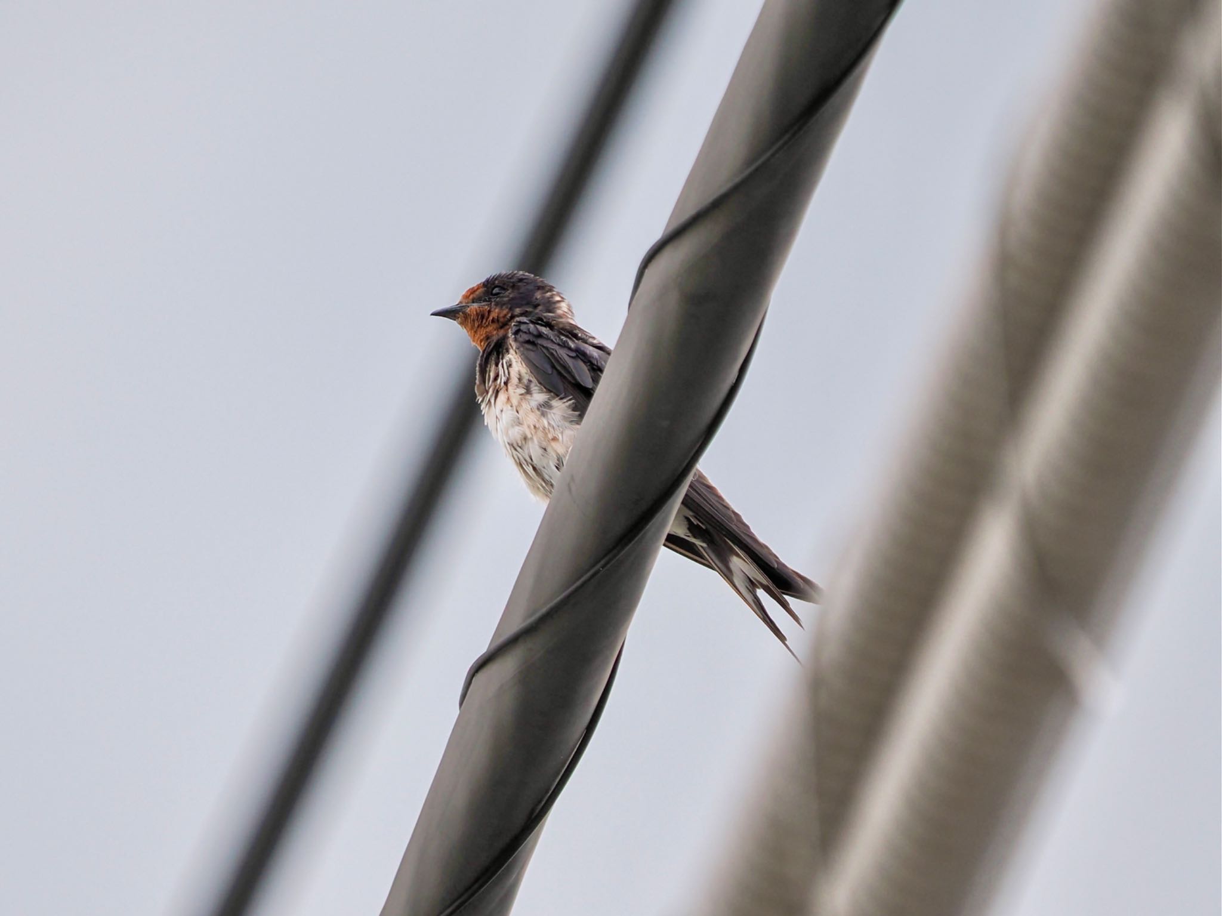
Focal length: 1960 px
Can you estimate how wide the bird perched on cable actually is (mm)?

50 millimetres

